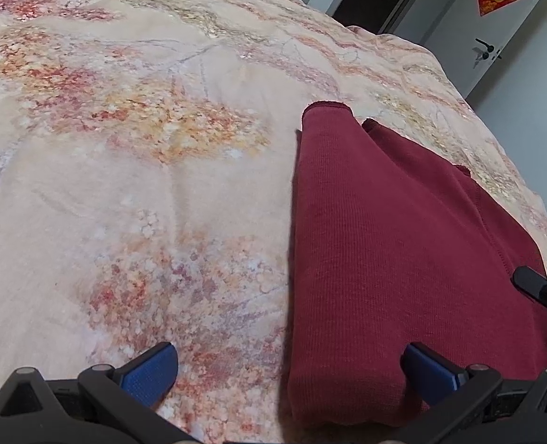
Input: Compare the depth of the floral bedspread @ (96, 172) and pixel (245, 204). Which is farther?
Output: Pixel (245, 204), it's more distant.
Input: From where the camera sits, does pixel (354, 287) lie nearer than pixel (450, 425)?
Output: no
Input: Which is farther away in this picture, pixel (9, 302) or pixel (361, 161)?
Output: Pixel (361, 161).
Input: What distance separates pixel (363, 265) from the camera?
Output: Approximately 15.9cm.
